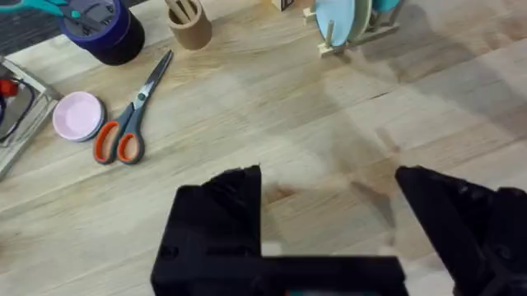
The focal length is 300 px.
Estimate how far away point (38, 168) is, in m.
0.476
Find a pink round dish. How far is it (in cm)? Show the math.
Position in the image: (77, 113)
Edge pixels: (56, 132), (97, 100)
Apparent size = sqrt((97 - 56)^2 + (132 - 100)^2) = 52 px
Actual size ≈ 8.0 cm
Distance from the camera = focal length * actual size / apparent size = 300 * 8.0 / 52 = 46.2 cm
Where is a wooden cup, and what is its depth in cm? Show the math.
Position in the image: (193, 33)
Edge pixels: (173, 34), (206, 18)
Apparent size = sqrt((206 - 173)^2 + (34 - 18)^2) = 37 px
Actual size ≈ 5.5 cm
Distance from the camera = focal length * actual size / apparent size = 300 * 5.5 / 37 = 44.6 cm
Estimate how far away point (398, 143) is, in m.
0.431
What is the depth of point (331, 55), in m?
0.472
